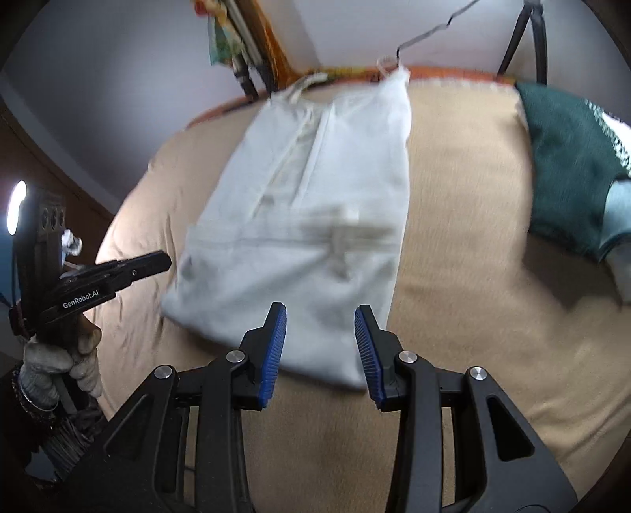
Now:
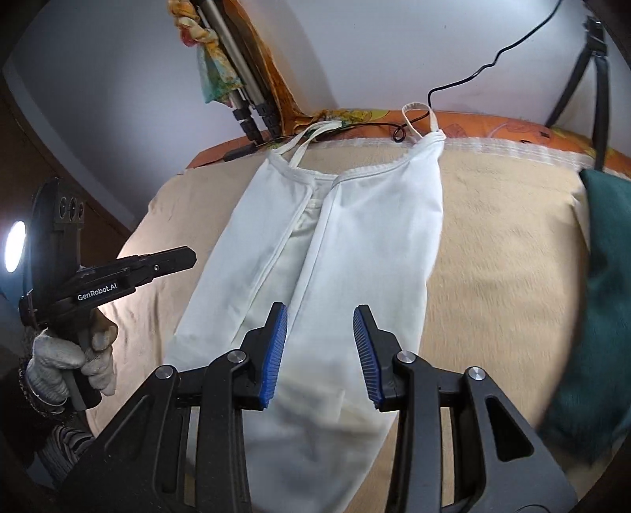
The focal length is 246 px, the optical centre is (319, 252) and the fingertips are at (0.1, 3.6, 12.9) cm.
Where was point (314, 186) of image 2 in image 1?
[311, 109]
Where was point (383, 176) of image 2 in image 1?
[365, 98]
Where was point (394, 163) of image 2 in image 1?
[372, 89]
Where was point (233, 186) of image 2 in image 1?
[234, 131]
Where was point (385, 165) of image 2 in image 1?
[366, 91]
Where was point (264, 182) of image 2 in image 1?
[269, 112]
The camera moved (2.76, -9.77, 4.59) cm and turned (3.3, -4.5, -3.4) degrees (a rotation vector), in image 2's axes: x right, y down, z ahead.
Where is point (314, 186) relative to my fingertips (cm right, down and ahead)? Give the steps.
Same point in image 1: (311, 109)
Lens distortion: too large to triangulate
Depth by eye ≈ 24.1 cm
Right of the camera ≈ -0.5 cm
Down from the camera ≈ -6.7 cm
Offset = (right, down, depth) - fingertips = (-0.5, -6.7, 24.1) - (0.1, 3.6, 12.9) = (-0.6, -10.3, 11.2) cm
If I closed now, would that point be between the fingertips? no
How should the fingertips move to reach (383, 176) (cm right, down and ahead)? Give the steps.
Same point in image 1: (365, 98)
Lens distortion: too large to triangulate
Depth by eye ≈ 20.7 cm
Right of the camera ≈ 5.8 cm
Down from the camera ≈ -6.8 cm
Offset = (right, down, depth) - fingertips = (5.8, -6.8, 20.7) - (0.1, 3.6, 12.9) = (5.7, -10.4, 7.8) cm
If I closed now, would that point be between the fingertips? no
